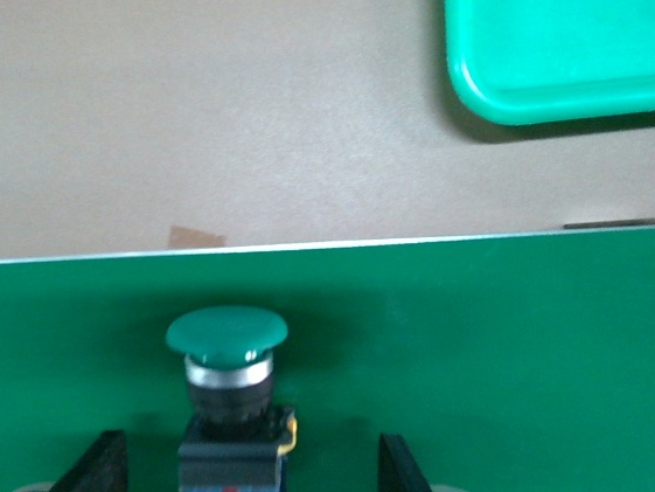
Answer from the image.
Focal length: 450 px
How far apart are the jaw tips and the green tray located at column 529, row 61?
Roughly 21.9 centimeters.
